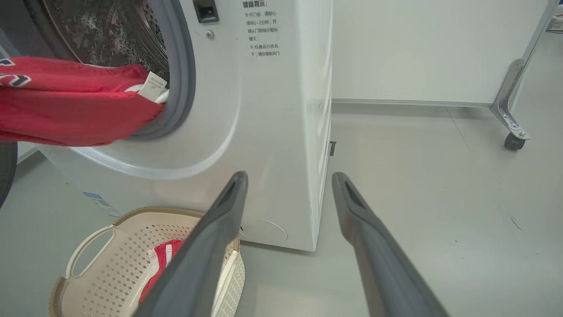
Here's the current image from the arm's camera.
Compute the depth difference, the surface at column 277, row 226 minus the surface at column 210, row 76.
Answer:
14.9cm
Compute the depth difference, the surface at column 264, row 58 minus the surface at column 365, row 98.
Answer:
-60.8cm
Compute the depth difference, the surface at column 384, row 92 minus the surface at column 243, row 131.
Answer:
51.2cm
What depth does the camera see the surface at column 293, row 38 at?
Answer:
17.9cm
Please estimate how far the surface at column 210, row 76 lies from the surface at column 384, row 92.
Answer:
71.2cm
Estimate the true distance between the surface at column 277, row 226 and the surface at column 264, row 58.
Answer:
28.9cm
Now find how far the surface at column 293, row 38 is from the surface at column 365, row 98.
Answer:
70.7cm
